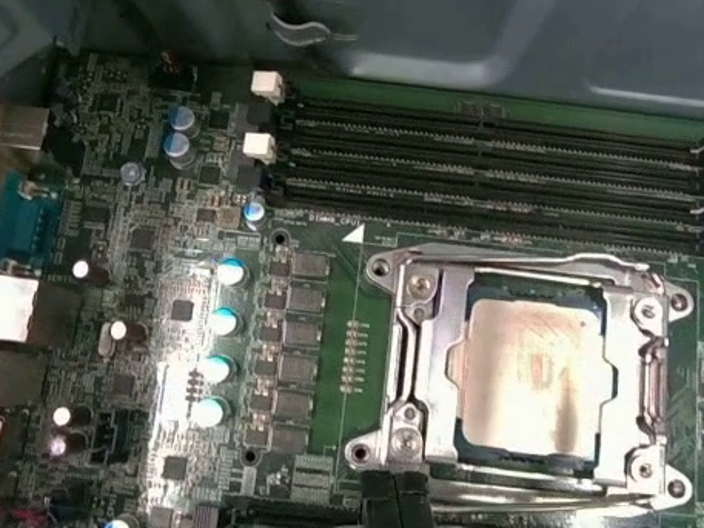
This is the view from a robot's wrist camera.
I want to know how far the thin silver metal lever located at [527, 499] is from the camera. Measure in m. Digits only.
0.177
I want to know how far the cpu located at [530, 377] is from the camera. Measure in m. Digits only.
0.177
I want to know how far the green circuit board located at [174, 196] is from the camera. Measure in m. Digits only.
0.193
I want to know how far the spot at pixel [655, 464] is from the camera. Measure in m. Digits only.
0.174
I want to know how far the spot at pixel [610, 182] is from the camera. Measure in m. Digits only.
0.195
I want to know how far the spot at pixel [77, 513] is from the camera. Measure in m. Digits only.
0.167
